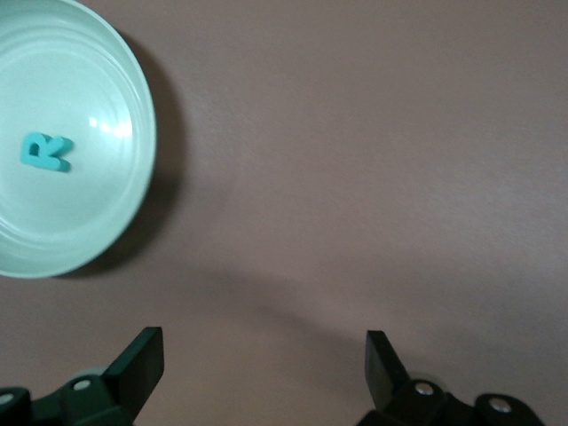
in-plane offset from the gripper axis to the plate seen at [77, 120]:
Left 14.6 centimeters, up 12.6 centimeters
TCP to the plate seen at [77, 120] along tool axis:
10.1 centimeters
